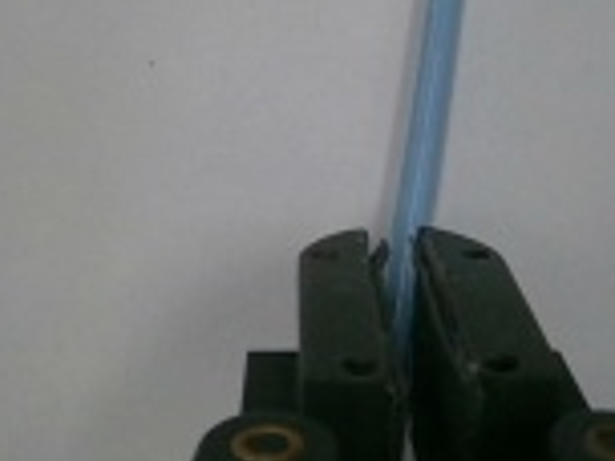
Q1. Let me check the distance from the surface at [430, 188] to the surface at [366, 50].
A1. 2.1 centimetres.

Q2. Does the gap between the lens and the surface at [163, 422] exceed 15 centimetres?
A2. No.

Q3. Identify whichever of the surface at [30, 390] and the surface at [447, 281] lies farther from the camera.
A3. The surface at [30, 390].

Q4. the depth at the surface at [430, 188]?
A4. 11.5 centimetres.

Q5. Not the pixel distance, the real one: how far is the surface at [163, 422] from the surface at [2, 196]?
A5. 3.7 centimetres.

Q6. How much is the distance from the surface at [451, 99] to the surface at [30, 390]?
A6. 6.7 centimetres.

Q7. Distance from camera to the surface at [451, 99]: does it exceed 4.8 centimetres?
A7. Yes.

